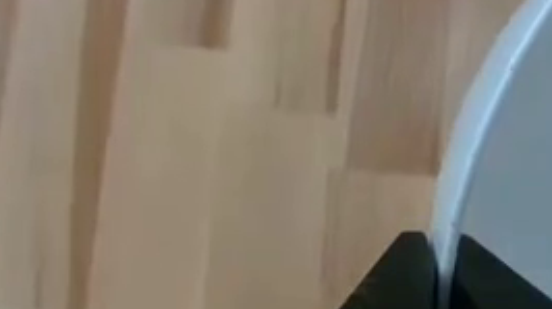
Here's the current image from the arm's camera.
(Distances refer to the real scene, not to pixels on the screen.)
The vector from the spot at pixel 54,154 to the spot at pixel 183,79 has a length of 59 millimetres.
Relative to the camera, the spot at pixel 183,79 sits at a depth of 285 millimetres.
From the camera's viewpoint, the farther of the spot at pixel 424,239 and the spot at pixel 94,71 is the spot at pixel 94,71.
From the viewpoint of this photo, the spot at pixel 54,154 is 287 millimetres away.
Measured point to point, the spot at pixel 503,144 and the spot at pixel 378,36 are 179 millimetres apart.
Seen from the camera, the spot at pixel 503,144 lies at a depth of 107 millimetres.
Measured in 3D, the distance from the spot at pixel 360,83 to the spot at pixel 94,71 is 109 millimetres.
